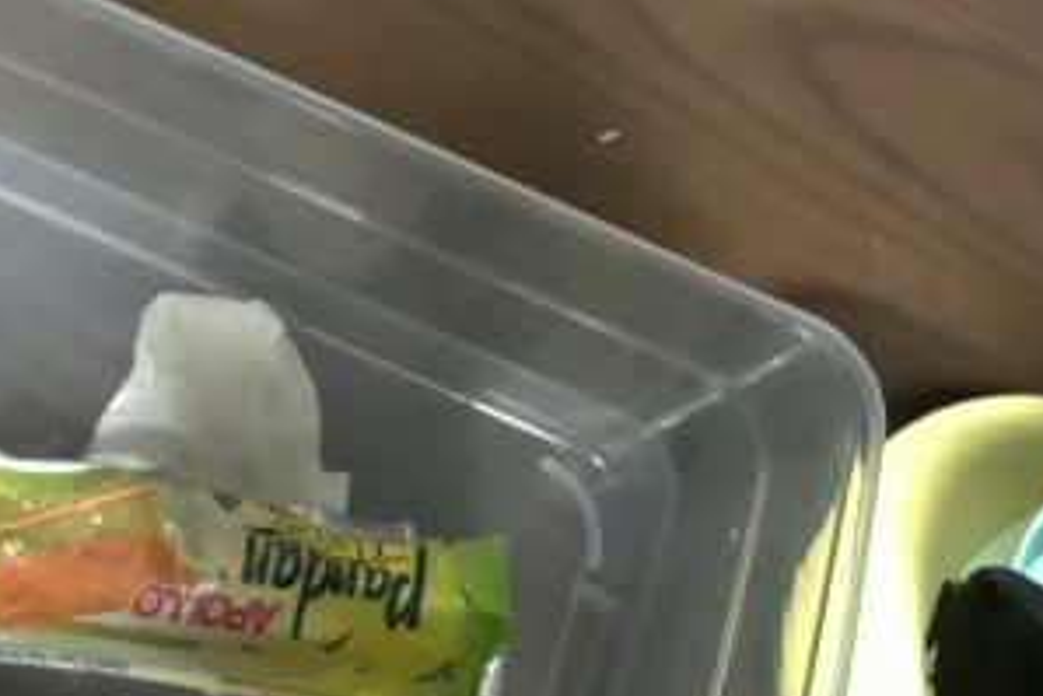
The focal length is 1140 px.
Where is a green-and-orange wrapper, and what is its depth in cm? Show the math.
Location: (85, 568)
Edge pixels: (187, 683), (218, 493)
Size in pixels = sqrt((218 - 187)**2 + (683 - 493)**2) = 193 px
True size ~ 3.9 cm
Depth = focal length * true size / size in pixels = 1140 * 3.9 / 193 = 23.0 cm
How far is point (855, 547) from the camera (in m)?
0.21
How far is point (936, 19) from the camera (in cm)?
41.6
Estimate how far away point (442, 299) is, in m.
0.28
